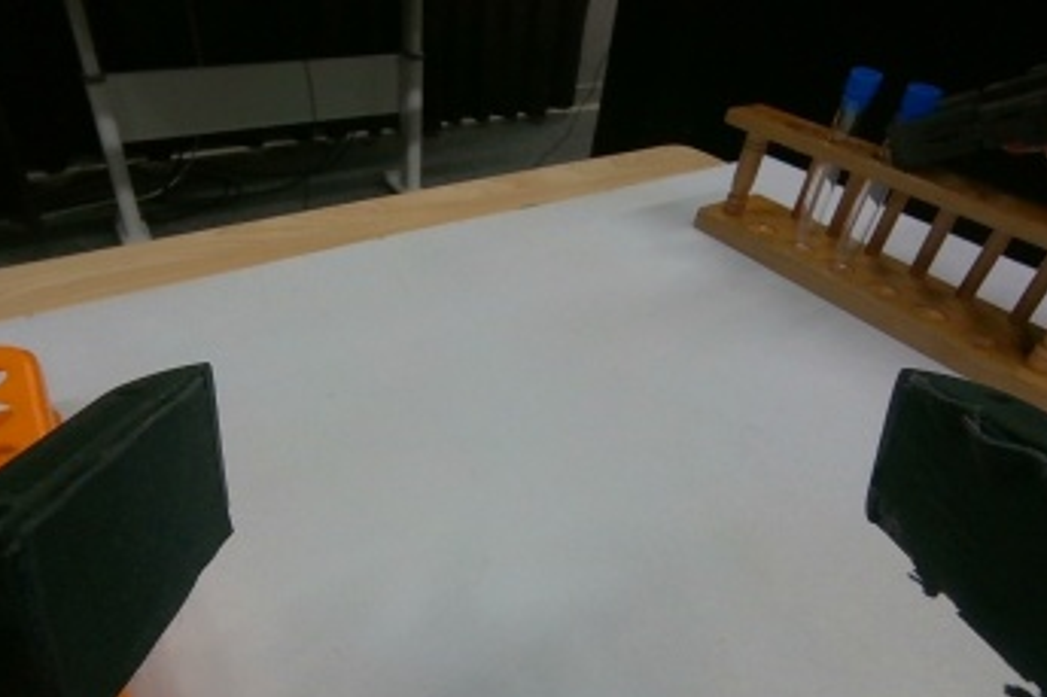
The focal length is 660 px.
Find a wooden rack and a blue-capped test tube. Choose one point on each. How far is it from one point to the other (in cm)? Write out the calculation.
Wooden rack: pixel (987, 342), depth: about 36.1 cm
Blue-capped test tube: pixel (865, 77), depth: about 36.4 cm
Gap in the image plane: about 16.1 cm
Depth gap = 36.4 - 36.1 = 0.3 cm
Total distance = sqrt(gap in the image plane^2 + depth gap^2) = sqrt(16.1^2 + 0.3^2) = 16.1 cm
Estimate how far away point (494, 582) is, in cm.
23.5
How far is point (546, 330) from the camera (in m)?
0.36
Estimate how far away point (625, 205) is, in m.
0.50
